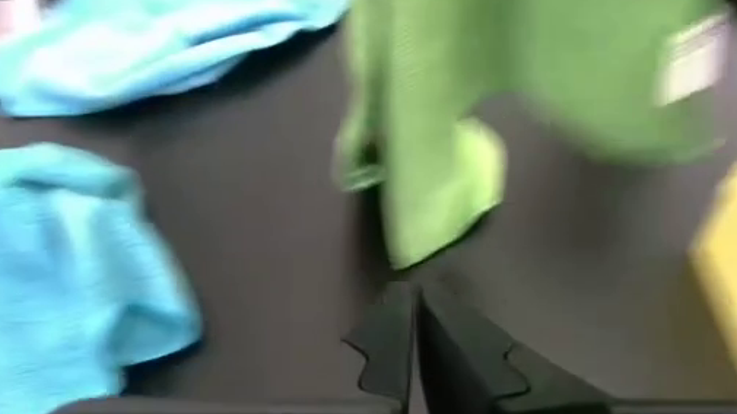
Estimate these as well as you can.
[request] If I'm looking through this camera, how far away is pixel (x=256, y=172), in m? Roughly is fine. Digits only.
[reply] 0.35
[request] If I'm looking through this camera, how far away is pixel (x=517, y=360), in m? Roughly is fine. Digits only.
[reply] 0.07
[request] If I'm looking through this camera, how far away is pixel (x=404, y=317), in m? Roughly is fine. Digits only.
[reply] 0.08
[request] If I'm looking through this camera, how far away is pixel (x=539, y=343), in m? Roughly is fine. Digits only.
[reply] 0.26
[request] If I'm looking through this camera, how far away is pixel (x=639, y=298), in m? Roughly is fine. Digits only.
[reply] 0.28
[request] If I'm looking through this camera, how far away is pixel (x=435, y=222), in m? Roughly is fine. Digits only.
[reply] 0.28
